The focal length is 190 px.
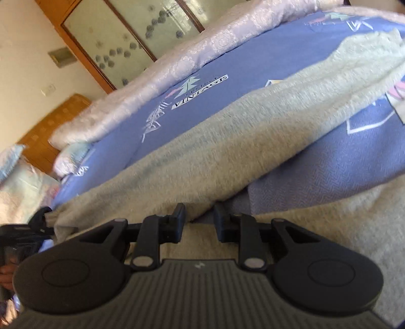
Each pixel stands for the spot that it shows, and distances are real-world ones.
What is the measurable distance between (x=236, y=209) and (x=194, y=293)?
0.083 meters

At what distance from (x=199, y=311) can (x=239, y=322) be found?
0.42 inches

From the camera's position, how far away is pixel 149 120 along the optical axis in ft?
1.528

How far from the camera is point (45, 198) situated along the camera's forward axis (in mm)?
700

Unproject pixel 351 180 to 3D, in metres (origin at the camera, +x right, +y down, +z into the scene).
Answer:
(0.085, 0.010, 0.079)

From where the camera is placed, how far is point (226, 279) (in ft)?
0.159

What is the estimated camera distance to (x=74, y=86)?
5.189 ft

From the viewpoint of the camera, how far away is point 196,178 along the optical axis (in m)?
0.149

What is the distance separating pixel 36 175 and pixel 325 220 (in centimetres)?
109.2

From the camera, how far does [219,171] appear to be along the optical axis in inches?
5.49

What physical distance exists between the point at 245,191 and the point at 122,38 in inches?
89.43

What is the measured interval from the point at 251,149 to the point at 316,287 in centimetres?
10.9

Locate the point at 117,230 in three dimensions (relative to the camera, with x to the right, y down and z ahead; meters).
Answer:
(-0.037, 0.031, 0.076)

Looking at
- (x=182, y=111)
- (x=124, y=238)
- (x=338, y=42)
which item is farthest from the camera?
(x=182, y=111)

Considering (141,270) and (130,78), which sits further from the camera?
(130,78)

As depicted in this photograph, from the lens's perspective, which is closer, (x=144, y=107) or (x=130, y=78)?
(x=144, y=107)

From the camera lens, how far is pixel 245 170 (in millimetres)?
127

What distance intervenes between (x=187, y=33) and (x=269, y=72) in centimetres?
189.0

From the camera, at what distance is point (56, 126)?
118.9 cm

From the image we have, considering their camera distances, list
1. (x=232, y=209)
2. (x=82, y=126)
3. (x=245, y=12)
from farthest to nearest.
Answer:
(x=82, y=126)
(x=245, y=12)
(x=232, y=209)

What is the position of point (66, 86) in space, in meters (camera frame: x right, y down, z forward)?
(-1.369, -0.798, 1.488)

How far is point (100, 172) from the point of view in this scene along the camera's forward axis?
425 mm

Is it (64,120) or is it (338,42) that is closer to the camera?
(338,42)
